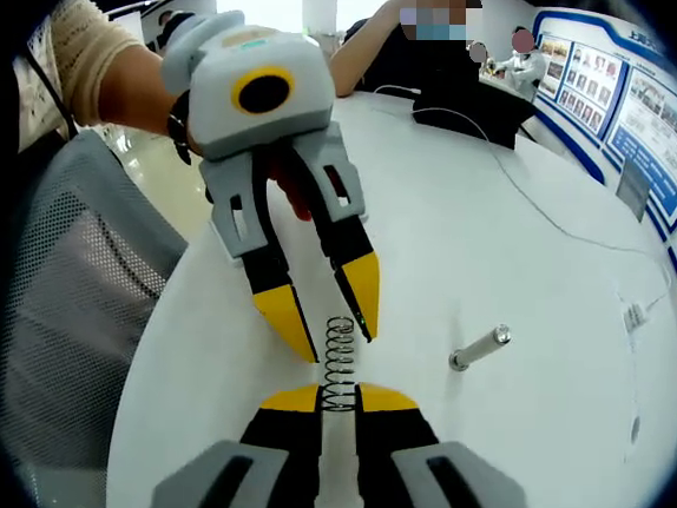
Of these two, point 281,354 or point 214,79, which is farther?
point 281,354

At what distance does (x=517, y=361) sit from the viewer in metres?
0.151

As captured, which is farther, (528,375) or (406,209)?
(406,209)

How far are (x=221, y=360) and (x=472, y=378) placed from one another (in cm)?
18.2

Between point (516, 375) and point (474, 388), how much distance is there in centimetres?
4.4

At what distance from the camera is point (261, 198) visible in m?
0.134

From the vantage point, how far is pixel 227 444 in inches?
1.86

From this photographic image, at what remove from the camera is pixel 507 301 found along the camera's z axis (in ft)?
0.610

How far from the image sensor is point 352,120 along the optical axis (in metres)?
0.391

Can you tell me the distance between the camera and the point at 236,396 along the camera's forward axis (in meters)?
0.136

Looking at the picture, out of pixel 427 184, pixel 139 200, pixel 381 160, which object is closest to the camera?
pixel 139 200

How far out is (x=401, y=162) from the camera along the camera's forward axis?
1.014 feet

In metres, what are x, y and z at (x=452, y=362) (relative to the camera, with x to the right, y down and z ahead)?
(0.082, 0.077, 0.153)

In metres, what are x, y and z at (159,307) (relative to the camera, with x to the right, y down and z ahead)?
(-0.156, 0.044, 0.172)

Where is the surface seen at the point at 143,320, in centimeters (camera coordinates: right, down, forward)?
(-21.8, 7.0, 20.8)

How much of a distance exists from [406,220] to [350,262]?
13.2cm

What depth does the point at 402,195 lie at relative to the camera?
0.866 feet

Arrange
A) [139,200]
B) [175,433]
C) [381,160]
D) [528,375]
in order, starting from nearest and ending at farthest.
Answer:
[175,433], [528,375], [139,200], [381,160]

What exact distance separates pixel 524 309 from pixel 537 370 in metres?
0.060

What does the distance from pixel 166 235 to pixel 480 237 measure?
31.4 cm

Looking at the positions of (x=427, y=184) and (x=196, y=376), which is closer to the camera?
(x=196, y=376)

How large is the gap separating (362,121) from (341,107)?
8.5 cm

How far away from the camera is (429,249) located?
0.715 ft
